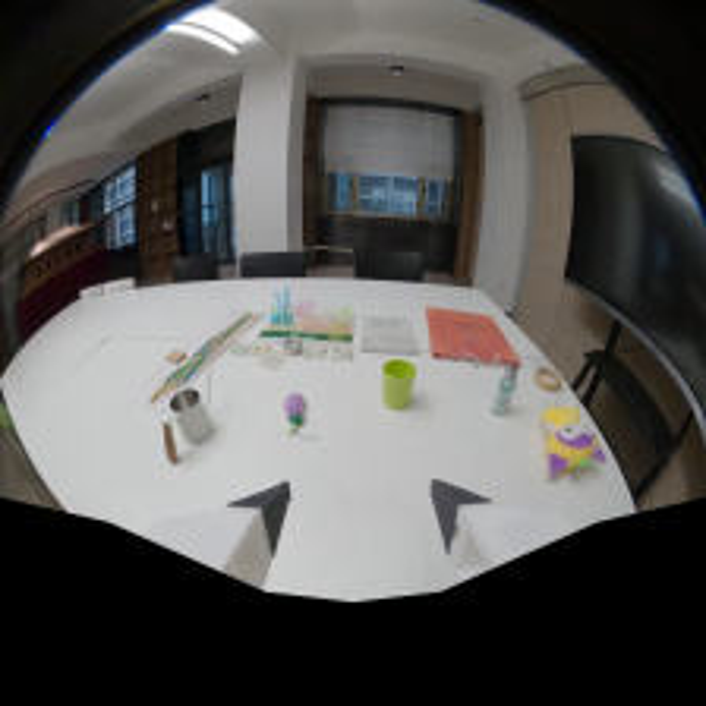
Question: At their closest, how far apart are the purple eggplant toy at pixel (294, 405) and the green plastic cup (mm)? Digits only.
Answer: 164

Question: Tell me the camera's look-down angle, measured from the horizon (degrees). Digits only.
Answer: 31

